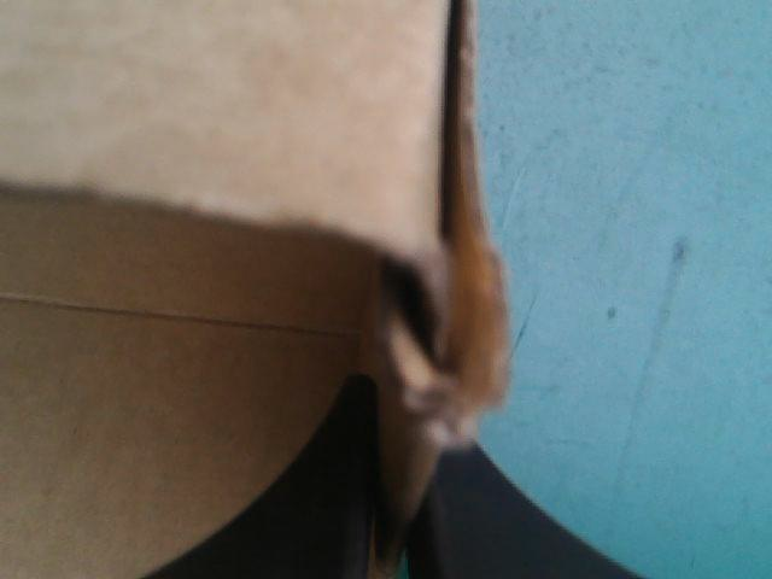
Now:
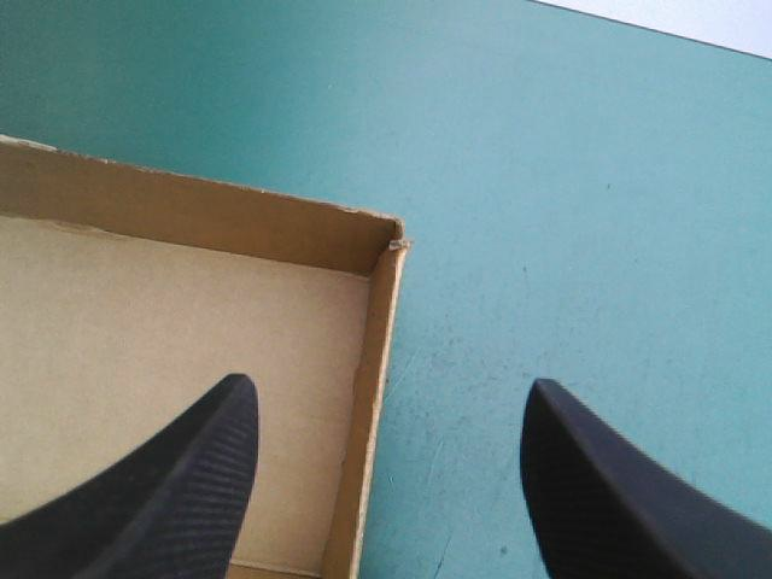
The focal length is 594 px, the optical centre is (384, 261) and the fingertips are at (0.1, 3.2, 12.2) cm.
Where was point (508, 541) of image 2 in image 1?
[619, 301]
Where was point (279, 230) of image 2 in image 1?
out of view
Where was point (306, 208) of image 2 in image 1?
out of view
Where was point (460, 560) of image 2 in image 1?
[550, 325]
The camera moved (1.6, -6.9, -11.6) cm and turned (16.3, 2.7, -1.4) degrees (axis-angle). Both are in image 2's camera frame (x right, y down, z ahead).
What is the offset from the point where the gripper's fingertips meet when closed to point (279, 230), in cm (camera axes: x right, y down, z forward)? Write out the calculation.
In image 1: out of view, so can't triangulate
Depth by eye ≈ 33.5 cm
Right of the camera = (x − centre x) × depth ÷ focal length = (279 − 384) × 33.5 ÷ 594 = -5.9 cm
Down from the camera = (y − centre y) × depth ÷ focal length = (230 − 261) × 33.5 ÷ 594 = -1.7 cm
From the fingertips = (right, down, depth) − fingertips = (-5.9, -1.7, 33.5) − (0.1, 3.2, 12.2) = (-6.0, -4.9, 21.3) cm
Between the fingers? no
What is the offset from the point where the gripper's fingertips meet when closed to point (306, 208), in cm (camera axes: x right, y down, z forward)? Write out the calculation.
In image 1: out of view, so can't triangulate
Depth by eye ≈ 30.1 cm
Right of the camera = (x − centre x) × depth ÷ focal length = (306 − 384) × 30.1 ÷ 594 = -4.0 cm
Down from the camera = (y − centre y) × depth ÷ focal length = (208 − 261) × 30.1 ÷ 594 = -2.7 cm
From the fingertips = (right, down, depth) − fingertips = (-4.0, -2.7, 30.1) − (0.1, 3.2, 12.2) = (-4.1, -5.9, 17.9) cm
Between the fingers? no
